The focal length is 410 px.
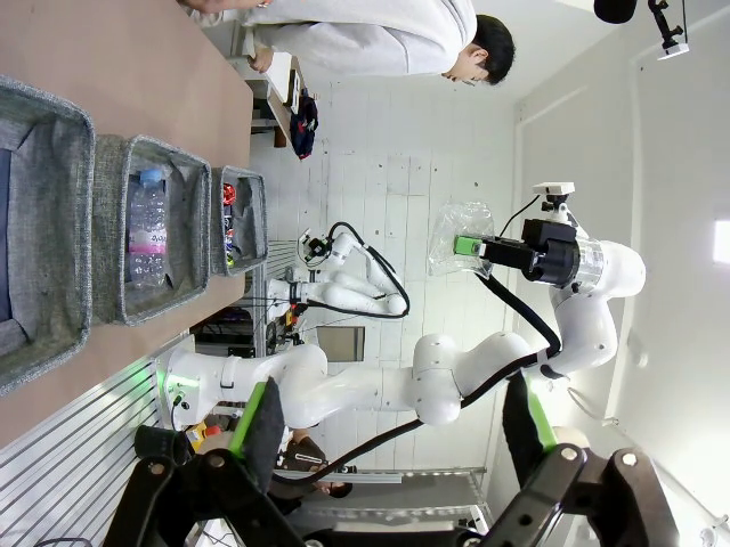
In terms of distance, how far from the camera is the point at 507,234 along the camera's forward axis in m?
3.610

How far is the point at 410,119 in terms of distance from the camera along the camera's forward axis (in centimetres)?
352.3

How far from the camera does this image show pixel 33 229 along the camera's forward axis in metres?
0.309

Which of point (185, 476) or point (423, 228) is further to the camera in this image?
point (423, 228)

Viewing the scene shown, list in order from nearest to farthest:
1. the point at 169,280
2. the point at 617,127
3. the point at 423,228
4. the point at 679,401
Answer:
the point at 169,280 < the point at 679,401 < the point at 617,127 < the point at 423,228

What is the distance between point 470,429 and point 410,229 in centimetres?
204.7

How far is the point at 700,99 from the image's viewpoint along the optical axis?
1302mm

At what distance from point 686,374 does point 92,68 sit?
2.221 m

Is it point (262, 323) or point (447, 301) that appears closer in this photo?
point (262, 323)

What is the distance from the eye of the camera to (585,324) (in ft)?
1.920

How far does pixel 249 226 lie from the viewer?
100.3 centimetres

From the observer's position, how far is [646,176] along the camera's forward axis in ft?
5.884

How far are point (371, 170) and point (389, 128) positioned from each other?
1.387 ft

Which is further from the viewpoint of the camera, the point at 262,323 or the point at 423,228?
the point at 423,228

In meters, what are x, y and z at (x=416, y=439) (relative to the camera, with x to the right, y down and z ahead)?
(0.481, 1.574, 3.884)

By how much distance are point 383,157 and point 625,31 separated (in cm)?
231.6

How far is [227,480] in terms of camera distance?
0.093 m

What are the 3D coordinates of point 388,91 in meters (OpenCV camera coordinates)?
(0.181, -1.715, 3.487)

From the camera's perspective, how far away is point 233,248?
100.6cm

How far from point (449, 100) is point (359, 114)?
2.736 ft

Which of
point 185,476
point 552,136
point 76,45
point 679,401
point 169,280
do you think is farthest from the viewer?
point 552,136

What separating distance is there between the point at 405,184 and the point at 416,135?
463 millimetres

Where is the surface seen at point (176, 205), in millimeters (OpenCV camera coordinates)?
(-327, -128, 645)
